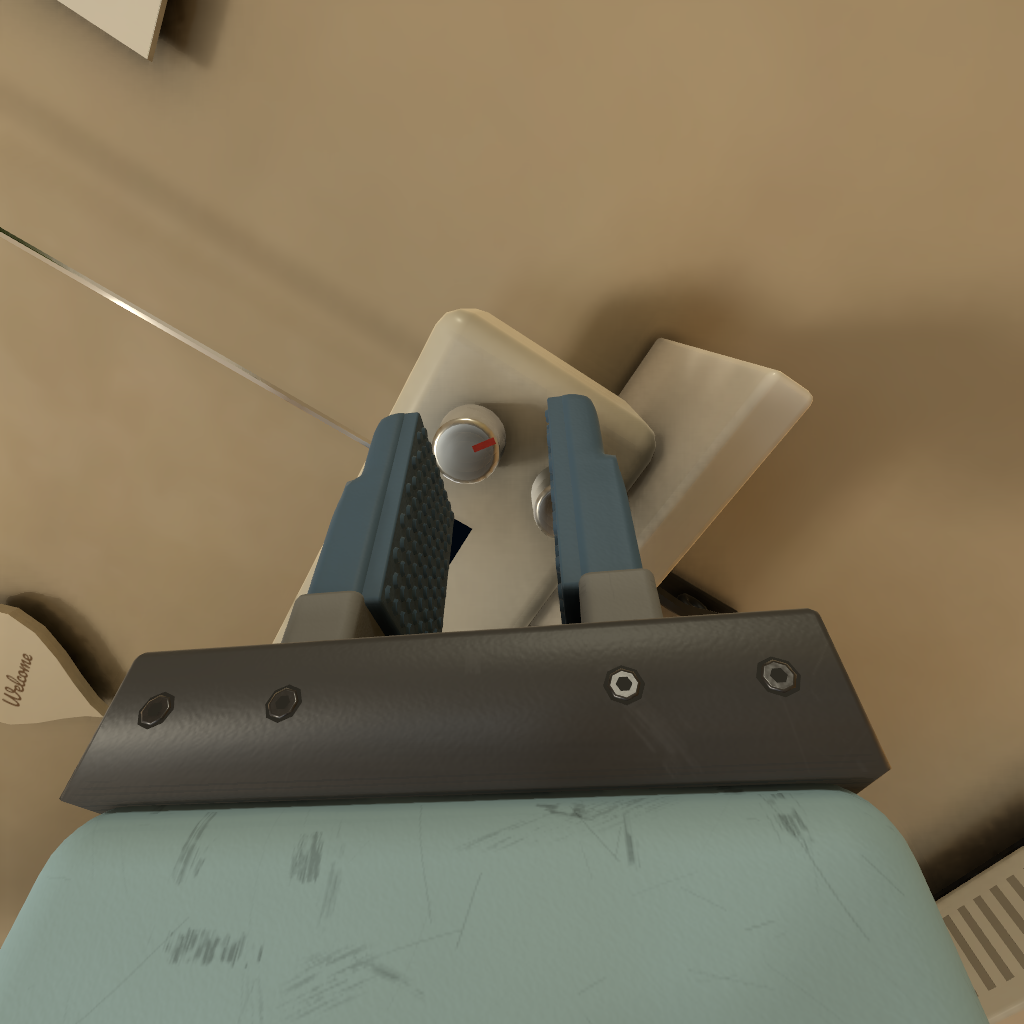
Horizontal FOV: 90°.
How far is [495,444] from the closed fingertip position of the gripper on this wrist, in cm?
2.8

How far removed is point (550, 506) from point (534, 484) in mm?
16

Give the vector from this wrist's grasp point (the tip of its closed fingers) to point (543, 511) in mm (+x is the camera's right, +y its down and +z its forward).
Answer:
(14, 12, 34)

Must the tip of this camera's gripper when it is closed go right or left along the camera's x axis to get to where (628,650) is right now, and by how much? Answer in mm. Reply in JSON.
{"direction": "right", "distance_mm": 19}

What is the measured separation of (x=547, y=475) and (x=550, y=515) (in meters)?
0.015

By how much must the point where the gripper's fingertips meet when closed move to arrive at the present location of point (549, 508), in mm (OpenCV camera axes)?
(16, 11, 33)

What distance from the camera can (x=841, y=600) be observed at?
13.01 inches

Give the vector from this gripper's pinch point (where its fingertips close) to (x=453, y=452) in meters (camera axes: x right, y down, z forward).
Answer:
(-0.014, -0.006, 0.028)

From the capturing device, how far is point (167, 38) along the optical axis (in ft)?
0.781

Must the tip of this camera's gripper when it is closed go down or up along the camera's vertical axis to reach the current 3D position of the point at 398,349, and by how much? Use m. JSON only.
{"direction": "up", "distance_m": 0.079}

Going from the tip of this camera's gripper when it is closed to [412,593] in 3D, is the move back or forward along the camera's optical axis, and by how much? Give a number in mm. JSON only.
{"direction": "back", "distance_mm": 30}

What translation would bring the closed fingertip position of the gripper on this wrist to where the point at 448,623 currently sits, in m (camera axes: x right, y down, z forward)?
(-0.021, 0.058, 0.075)

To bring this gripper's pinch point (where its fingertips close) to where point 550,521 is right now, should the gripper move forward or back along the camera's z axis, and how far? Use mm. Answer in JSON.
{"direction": "forward", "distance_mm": 35}

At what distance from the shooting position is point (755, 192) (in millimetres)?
249

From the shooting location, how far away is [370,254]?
0.880 feet

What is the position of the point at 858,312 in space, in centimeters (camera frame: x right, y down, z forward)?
(18.1, -10.4, 26.6)

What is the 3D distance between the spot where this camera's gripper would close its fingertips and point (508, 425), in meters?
0.047

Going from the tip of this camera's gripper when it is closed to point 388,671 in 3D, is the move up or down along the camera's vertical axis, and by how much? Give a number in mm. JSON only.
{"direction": "down", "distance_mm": 33}

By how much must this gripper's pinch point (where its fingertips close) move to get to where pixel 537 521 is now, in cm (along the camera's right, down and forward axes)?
(1.3, 1.5, 3.5)
